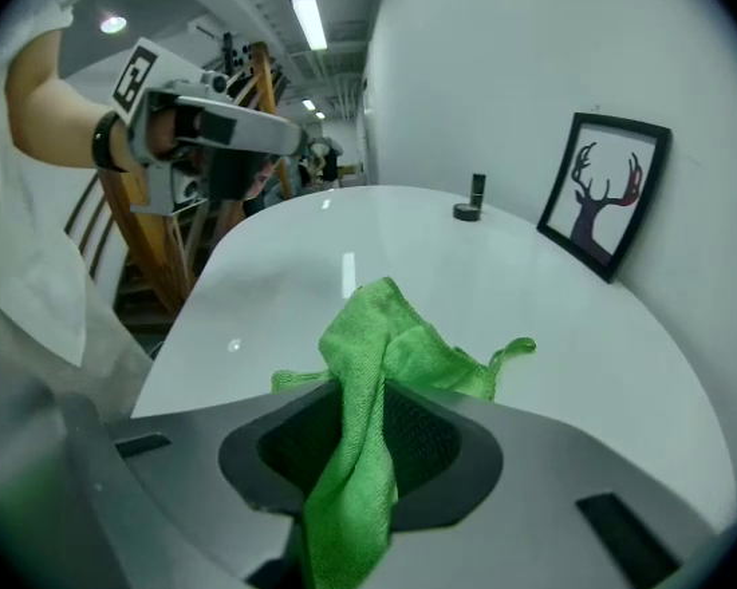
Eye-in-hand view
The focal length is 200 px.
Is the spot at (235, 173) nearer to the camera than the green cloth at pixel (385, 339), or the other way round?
the green cloth at pixel (385, 339)
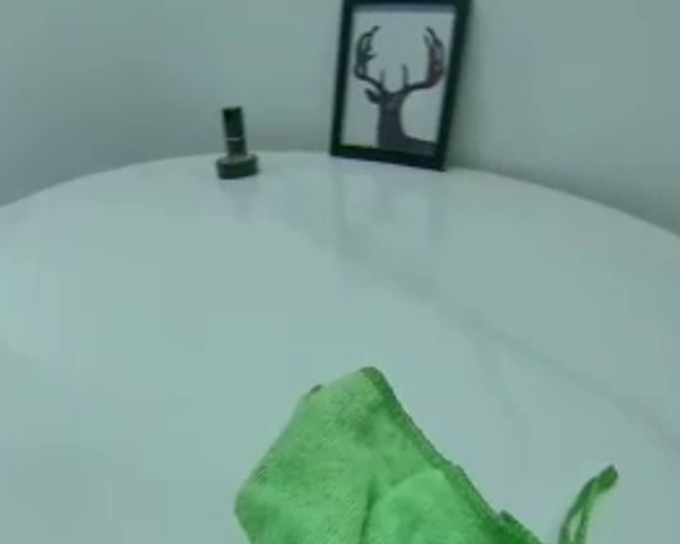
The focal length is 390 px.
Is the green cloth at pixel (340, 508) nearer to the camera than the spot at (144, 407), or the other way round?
the green cloth at pixel (340, 508)
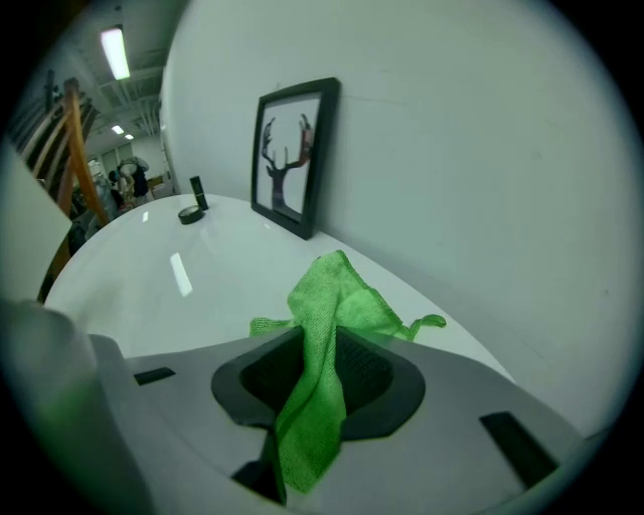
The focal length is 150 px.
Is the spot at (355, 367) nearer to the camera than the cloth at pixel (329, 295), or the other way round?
the spot at (355, 367)
